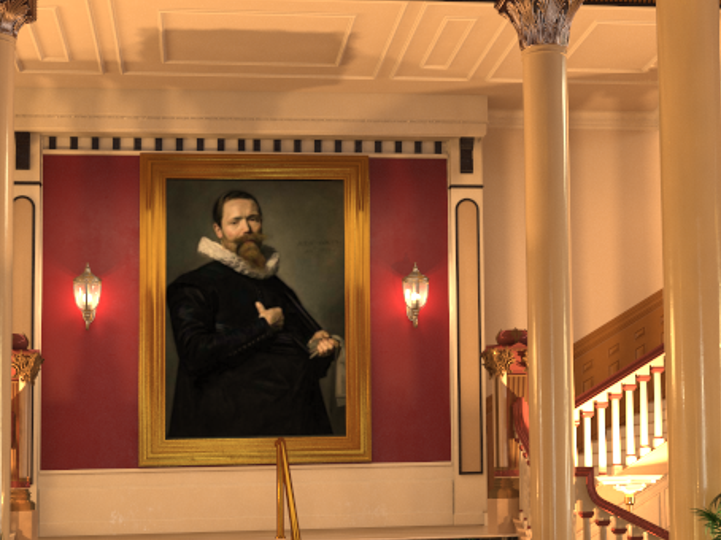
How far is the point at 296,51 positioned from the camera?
1402 cm

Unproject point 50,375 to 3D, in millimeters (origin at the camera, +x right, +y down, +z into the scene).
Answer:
(-3317, 1153, 14985)

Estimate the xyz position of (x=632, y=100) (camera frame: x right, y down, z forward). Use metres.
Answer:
(3.12, -1.92, 15.96)

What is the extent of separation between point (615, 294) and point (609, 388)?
168 inches

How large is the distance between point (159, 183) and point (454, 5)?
4.27 m

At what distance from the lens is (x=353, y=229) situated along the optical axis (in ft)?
51.1

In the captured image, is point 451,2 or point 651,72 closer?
point 451,2

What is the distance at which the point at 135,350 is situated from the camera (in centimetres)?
1513

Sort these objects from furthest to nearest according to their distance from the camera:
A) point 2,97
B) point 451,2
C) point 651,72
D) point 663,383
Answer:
1. point 663,383
2. point 651,72
3. point 451,2
4. point 2,97

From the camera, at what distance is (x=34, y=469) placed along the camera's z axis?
579 inches

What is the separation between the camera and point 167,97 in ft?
49.9

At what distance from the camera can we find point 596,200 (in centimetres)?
1626

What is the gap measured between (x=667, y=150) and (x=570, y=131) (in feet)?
28.7

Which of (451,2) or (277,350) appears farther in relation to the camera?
(277,350)

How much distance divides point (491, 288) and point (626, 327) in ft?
5.49

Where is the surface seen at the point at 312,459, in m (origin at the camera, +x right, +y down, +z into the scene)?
(-0.48, 2.10, 15.11)

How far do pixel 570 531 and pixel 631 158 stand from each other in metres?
7.01

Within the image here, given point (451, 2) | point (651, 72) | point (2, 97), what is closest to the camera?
point (2, 97)

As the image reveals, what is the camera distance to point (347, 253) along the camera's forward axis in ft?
51.0

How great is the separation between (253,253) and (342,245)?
100 cm

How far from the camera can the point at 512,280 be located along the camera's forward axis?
15994 millimetres

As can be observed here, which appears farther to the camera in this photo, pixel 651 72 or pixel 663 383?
pixel 663 383

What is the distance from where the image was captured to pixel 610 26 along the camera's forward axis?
13413mm
